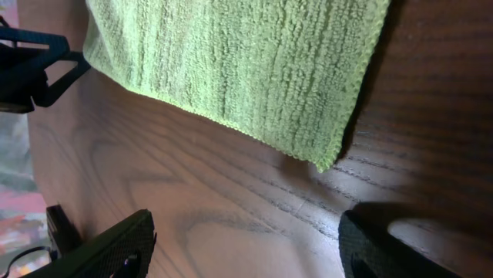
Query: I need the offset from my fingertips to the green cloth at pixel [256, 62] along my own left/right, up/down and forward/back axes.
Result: 0.005 metres to the right, 0.055 metres up and 0.044 metres forward to reach the green cloth.
